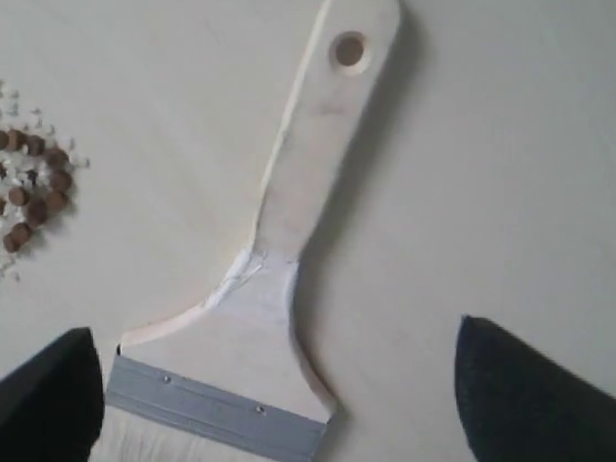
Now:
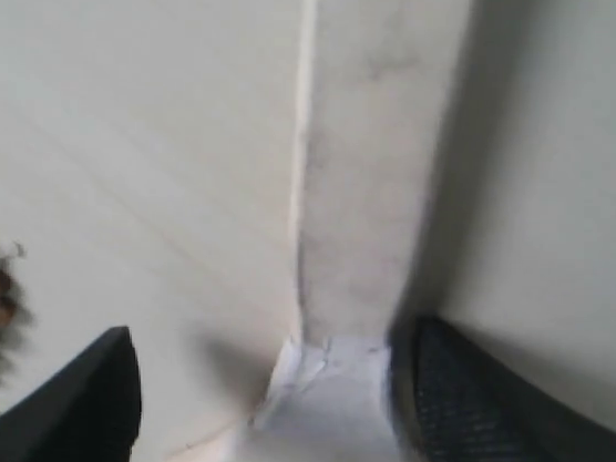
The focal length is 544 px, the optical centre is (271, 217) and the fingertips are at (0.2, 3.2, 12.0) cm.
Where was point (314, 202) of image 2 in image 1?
[279, 169]
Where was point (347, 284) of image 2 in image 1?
[284, 219]
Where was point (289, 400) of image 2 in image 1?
[234, 287]
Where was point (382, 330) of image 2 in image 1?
[297, 251]
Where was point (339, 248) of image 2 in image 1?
[285, 198]
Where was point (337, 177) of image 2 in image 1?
[296, 156]
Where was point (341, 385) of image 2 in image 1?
[266, 281]
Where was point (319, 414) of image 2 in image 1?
[249, 300]
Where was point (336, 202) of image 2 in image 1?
[291, 170]
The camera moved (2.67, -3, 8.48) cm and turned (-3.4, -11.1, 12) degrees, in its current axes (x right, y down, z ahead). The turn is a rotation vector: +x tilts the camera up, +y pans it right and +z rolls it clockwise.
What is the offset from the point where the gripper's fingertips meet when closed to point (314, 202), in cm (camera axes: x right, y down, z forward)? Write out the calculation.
Same point in image 1: (279, 169)
Lens distortion: small
Without the rotation = (279, 169) rotated by (3.4, 11.1, -12) degrees = (372, 123)
Shift in y = 123 − 202 = -79 px
Pixels from centre = 123 − 217 = -94 px
Depth = (focal length × move down − pixels from centre × move ahead) ÷ shift = (544 × (-3) − (-94) × 8.48) ÷ (-79) = (-1632 − (-797.12)) ÷ (-79) = -834.88 ÷ (-79) = 10.6 cm
Right of the camera = (x − centre x) × depth ÷ focal length = (314 − 271) × 10.6 ÷ 544 = 0.8 cm
Down from the camera = (y − centre y) × depth ÷ focal length = (202 − 217) × 10.6 ÷ 544 = -0.3 cm
From the fingertips = (right, down, depth) − fingertips = (0.8, -0.3, 10.6) − (0.2, 3.2, 12.0) = (0.6, -3.5, -1.4) cm
Between the fingers? no
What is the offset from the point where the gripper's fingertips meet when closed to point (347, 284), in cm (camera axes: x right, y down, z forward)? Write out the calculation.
Same point in image 1: (284, 219)
Lens distortion: small
Without the rotation = (284, 219) rotated by (3.4, 11.1, -12) degrees = (387, 172)
Shift in y = 172 − 284 = -112 px
Pixels from centre = 172 − 217 = -45 px
Depth = (focal length × move down − pixels from centre × move ahead) ÷ shift = (544 × (-3) − (-45) × 8.48) ÷ (-112) = (-1632 − (-381.6)) ÷ (-112) = -1250.4 ÷ (-112) = 11.2 cm
Right of the camera = (x − centre x) × depth ÷ focal length = (347 − 271) × 11.2 ÷ 544 = 1.6 cm
Down from the camera = (y − centre y) × depth ÷ focal length = (284 − 217) × 11.2 ÷ 544 = 1.4 cm
From the fingertips = (right, down, depth) − fingertips = (1.6, 1.4, 11.2) − (0.2, 3.2, 12.0) = (1.4, -1.8, -0.8) cm
Between the fingers? no
